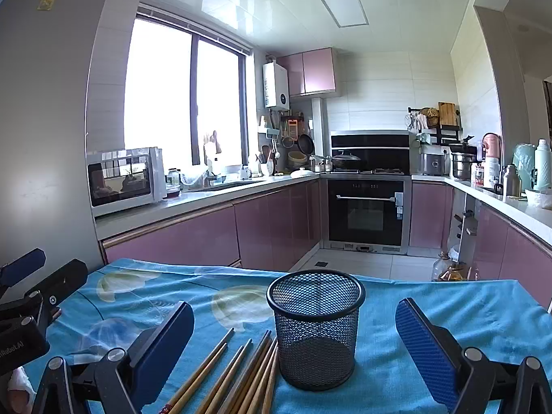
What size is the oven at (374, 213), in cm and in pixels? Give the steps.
Real size ≈ 83.6 cm
Edge pixels: (327, 211), (410, 215)
Size in the image = √((410 - 327)² + (215 - 211)²) = 83 px
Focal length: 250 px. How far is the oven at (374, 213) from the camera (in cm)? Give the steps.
Depth = focal length · real size / size in the image = 250 · 83.6 / 83 = 251.8 cm
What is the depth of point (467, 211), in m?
1.374
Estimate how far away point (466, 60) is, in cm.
146.3
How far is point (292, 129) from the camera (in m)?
2.816
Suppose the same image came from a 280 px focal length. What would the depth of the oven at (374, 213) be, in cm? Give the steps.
Depth = focal length · real size / size in the image = 280 · 83.6 / 83 = 282.0 cm
